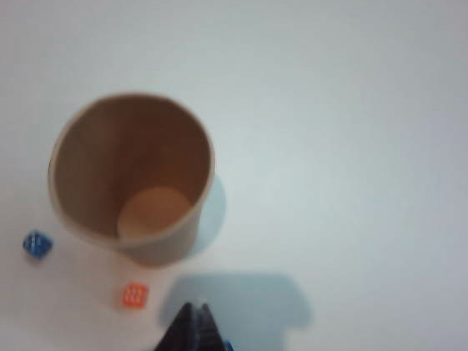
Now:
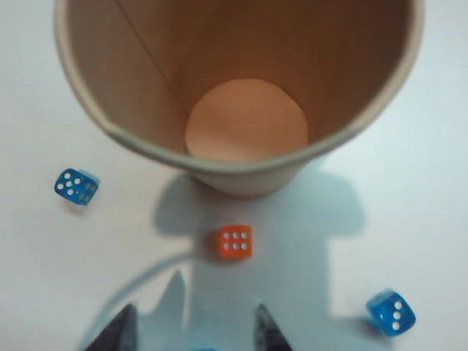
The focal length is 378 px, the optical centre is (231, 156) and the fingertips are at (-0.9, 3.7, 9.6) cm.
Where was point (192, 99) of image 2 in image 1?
[125, 200]
